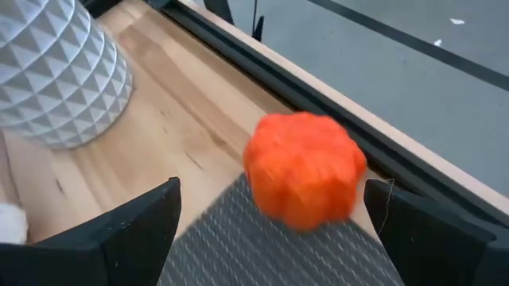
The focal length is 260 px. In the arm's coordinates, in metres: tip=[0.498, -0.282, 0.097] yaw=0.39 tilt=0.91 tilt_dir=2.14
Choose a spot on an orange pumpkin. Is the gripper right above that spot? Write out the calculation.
Orange pumpkin: at (305, 160)
Spot straight below the gripper: (289, 217)
Gap right in the picture ≈ 0.012 m
Gap up in the picture ≈ 0.025 m
Picture right, in the arm's axes = (cos(yaw), sin(yaw)) = (cos(0.39), sin(0.39)) = (0.925, 0.380)
Picture up, in the arm's axes = (-sin(yaw), cos(yaw)) = (-0.380, 0.925)
Move = gap right · picture right + gap up · picture up = 0.012 · (0.925, 0.380) + 0.025 · (-0.380, 0.925) = (0.002, 0.028) m
Target = tip + move = (0.498, -0.282) + (0.002, 0.028) = (0.500, -0.254) m
Distance to move = √(0.002² + 0.028²) = 0.028 m
Lined up (within 0.02 m)? 0.028 ≥ 0.02, so no
